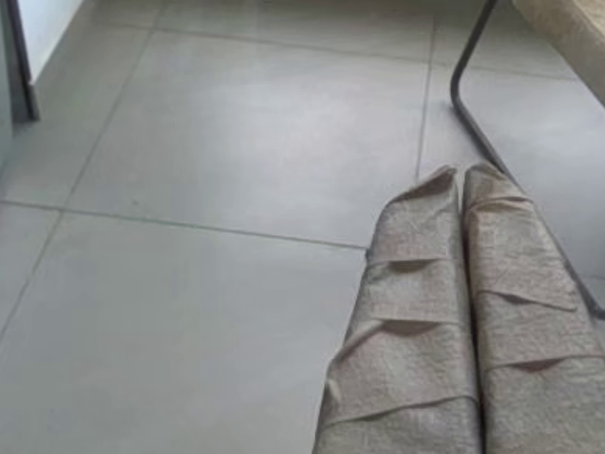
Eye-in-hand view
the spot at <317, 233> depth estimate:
169 cm
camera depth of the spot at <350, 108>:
193 cm
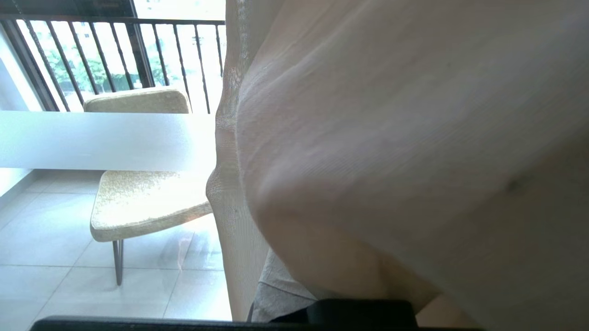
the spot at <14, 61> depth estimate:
181 cm
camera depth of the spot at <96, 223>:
130 cm
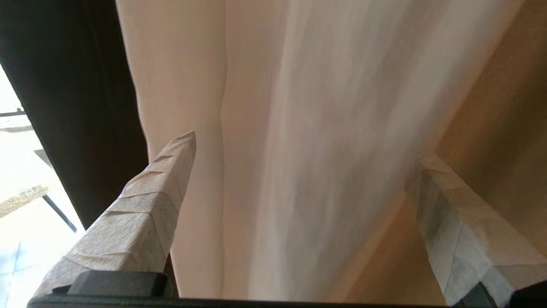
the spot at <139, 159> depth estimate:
39 cm
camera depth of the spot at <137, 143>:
38 cm
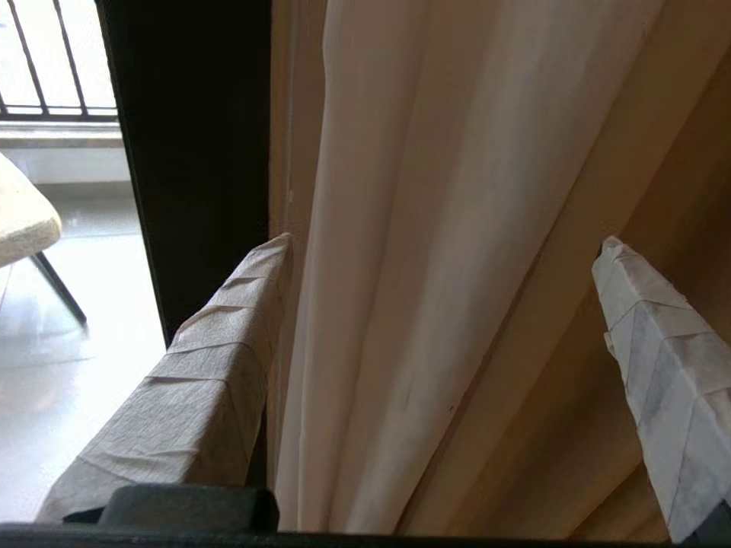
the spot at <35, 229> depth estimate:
132 cm
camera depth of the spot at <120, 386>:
144 cm
